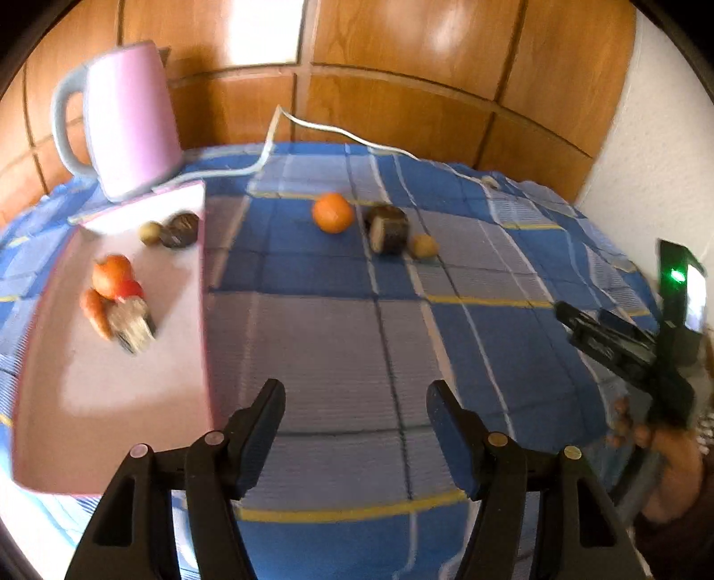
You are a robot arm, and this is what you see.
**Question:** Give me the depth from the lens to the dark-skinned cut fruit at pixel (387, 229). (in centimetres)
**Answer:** The dark-skinned cut fruit at pixel (387, 229) sits about 23.8 centimetres away.

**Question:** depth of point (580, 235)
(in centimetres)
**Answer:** The depth is 42.7 centimetres.

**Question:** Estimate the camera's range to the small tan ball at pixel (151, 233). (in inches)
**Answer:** The small tan ball at pixel (151, 233) sits about 8.2 inches away.

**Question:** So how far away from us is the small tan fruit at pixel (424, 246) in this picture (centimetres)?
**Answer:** It's about 25.5 centimetres away.

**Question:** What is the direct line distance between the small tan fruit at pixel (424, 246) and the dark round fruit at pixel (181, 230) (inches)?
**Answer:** It's about 9.1 inches.

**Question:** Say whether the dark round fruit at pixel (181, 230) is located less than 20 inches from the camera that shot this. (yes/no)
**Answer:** yes

